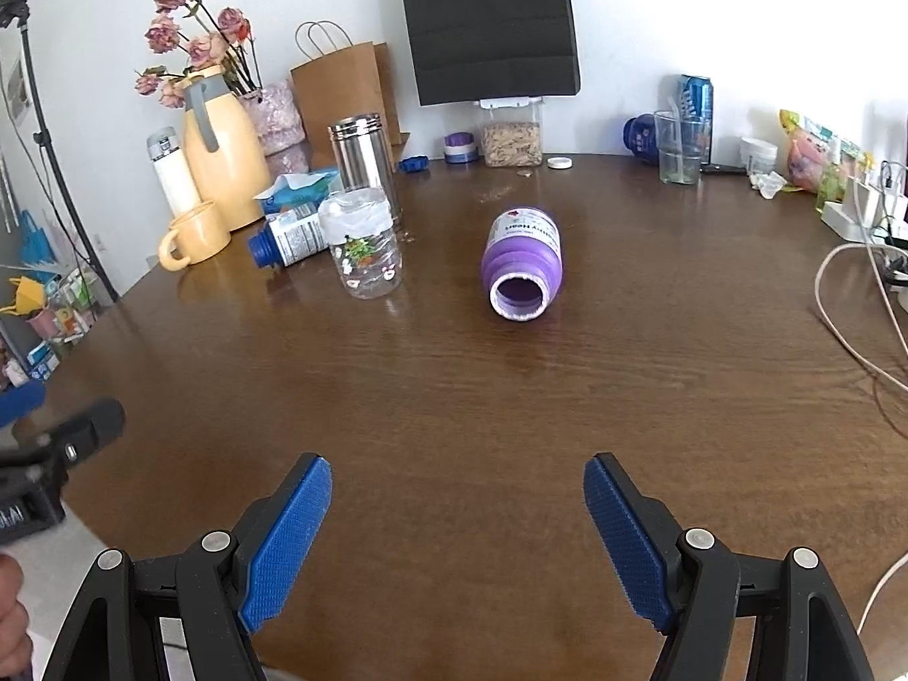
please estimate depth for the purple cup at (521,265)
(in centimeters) 27.6 cm
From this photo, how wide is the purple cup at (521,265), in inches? 2.4 in
